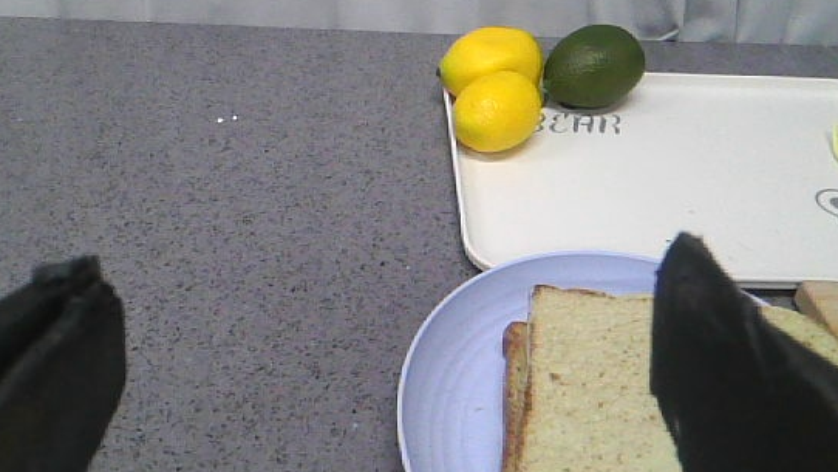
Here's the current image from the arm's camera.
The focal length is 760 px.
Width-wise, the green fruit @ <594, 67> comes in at 0.077m.
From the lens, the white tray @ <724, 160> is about 0.583m away.
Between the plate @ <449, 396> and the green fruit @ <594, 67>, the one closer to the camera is the plate.
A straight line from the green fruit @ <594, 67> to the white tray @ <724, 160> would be 0.121m long.
